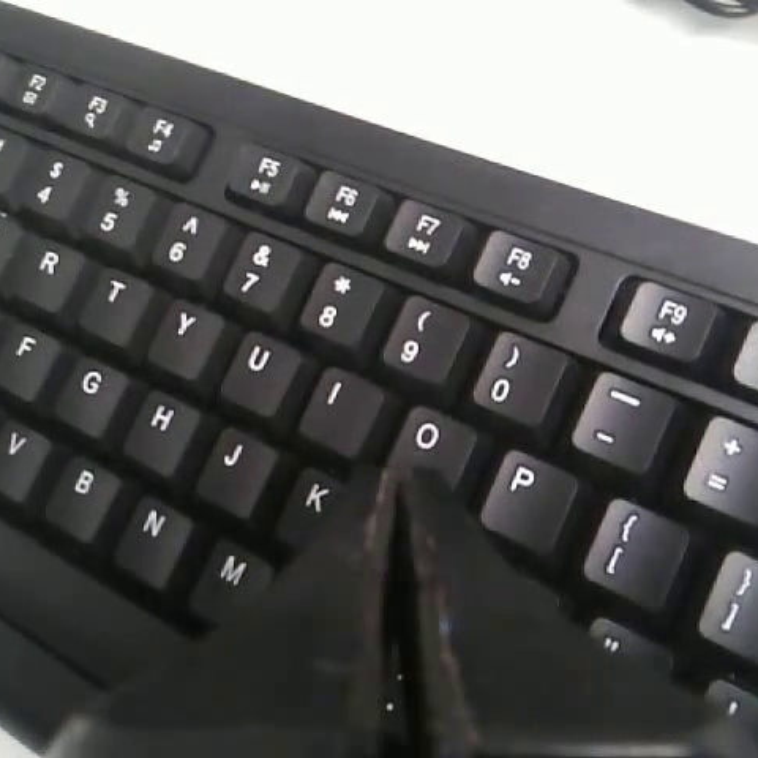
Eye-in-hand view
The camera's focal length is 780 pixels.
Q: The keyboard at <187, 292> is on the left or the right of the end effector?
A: Left.
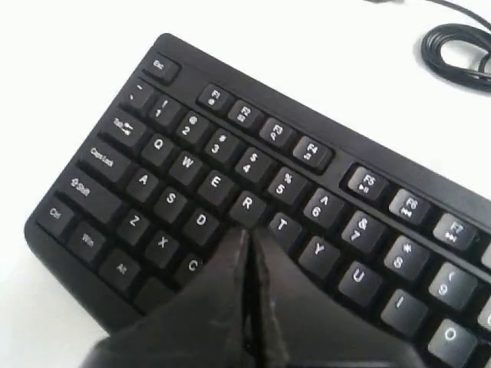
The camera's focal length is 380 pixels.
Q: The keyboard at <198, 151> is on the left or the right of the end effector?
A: Left.
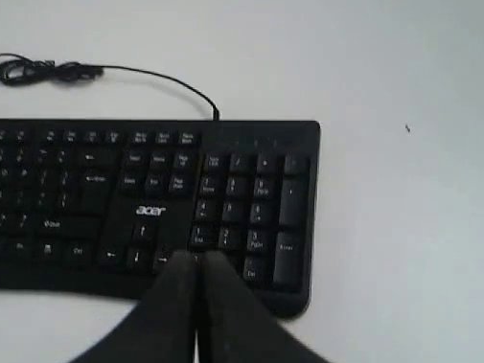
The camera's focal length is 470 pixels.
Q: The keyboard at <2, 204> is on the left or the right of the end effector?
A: Left.
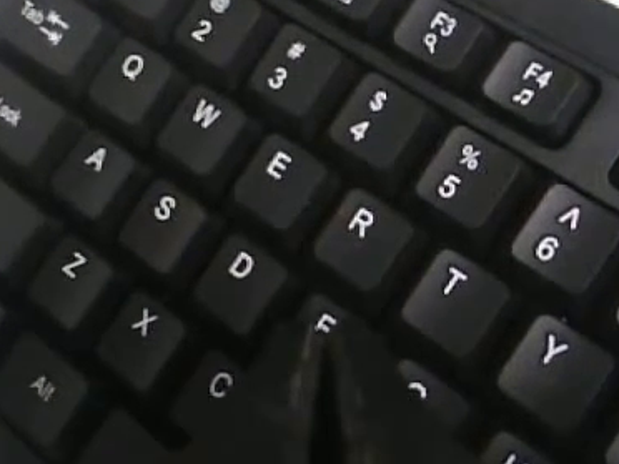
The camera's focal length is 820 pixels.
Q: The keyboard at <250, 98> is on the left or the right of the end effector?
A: Left.
